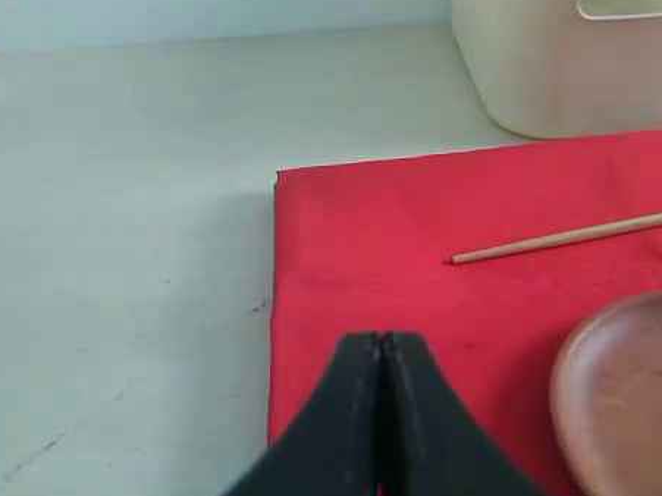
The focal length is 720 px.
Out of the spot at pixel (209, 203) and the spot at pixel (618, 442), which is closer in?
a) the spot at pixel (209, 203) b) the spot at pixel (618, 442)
b
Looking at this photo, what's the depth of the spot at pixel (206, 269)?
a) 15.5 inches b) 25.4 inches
a
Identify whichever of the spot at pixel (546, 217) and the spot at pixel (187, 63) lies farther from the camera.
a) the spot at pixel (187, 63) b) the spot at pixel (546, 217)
a
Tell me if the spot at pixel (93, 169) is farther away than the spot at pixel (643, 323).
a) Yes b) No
a
